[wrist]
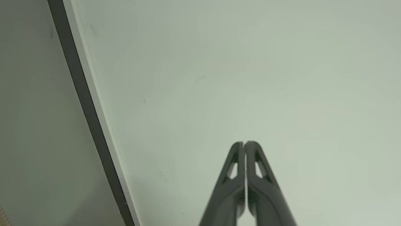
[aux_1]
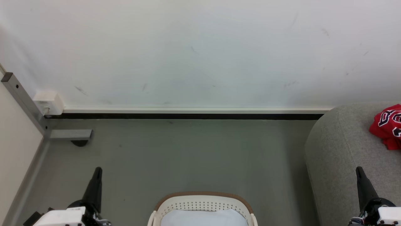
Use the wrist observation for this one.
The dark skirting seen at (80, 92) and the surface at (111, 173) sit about 308 millimeters from each other.
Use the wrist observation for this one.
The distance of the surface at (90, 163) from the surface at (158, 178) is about 224 millimeters.
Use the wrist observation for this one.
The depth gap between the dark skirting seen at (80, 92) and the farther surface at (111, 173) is 126 millimeters.
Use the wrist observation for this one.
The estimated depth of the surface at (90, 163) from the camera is 799 millimeters.
